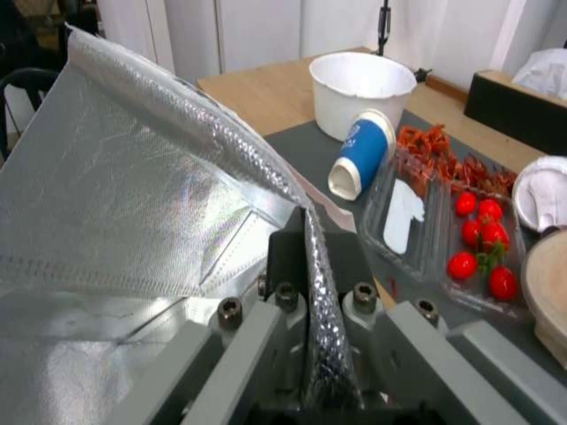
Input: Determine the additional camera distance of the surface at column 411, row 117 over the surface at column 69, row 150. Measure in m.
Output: 0.539 m.
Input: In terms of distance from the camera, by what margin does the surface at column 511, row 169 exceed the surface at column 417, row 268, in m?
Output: 0.207 m.
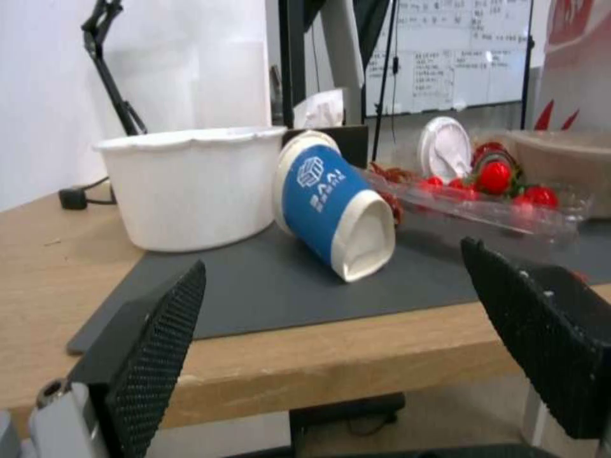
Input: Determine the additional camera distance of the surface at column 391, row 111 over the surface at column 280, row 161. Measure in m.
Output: 2.261 m.
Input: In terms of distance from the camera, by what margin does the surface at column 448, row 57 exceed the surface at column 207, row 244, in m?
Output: 2.209 m.
